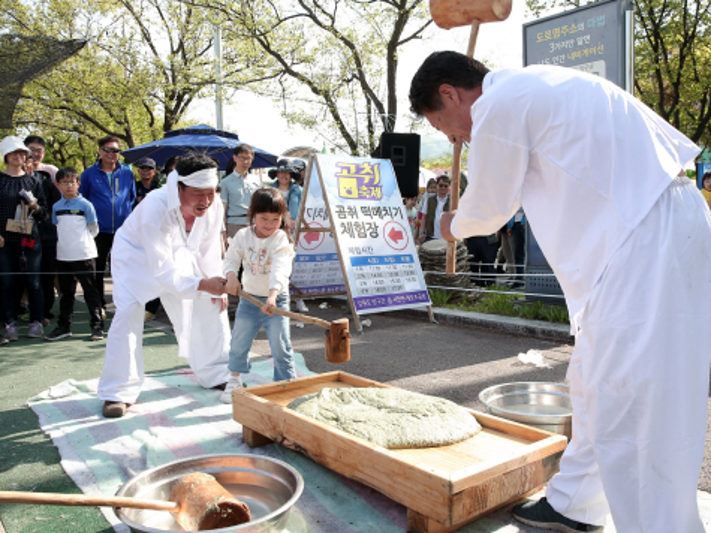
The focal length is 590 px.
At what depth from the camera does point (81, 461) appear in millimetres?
3268

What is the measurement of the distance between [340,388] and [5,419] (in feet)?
7.57

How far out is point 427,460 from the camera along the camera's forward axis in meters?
2.49

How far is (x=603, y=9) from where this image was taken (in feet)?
23.0

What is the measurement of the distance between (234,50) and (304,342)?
13.4m

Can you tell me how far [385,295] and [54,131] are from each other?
65.9 feet

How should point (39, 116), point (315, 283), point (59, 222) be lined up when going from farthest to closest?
point (39, 116)
point (315, 283)
point (59, 222)

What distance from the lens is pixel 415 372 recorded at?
524cm

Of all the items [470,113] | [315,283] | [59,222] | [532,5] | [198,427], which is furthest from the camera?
[532,5]

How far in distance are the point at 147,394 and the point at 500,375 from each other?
2.84 m

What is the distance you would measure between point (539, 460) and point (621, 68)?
231 inches

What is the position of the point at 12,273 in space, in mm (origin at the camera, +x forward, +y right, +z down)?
(6629, -3691, 74)

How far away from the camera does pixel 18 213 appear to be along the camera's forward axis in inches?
265

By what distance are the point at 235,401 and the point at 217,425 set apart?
1.69 feet

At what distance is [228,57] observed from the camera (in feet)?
58.9

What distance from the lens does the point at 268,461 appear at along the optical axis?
262 centimetres

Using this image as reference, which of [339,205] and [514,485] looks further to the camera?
[339,205]

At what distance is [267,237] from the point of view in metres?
4.36

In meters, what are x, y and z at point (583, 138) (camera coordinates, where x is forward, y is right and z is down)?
(1.96, 0.77, -0.43)

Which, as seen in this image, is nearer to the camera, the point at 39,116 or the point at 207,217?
the point at 207,217

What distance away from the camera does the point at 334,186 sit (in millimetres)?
7293

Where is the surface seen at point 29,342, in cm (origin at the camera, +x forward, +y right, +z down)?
(654, -347, 81)

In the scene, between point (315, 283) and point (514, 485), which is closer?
point (514, 485)
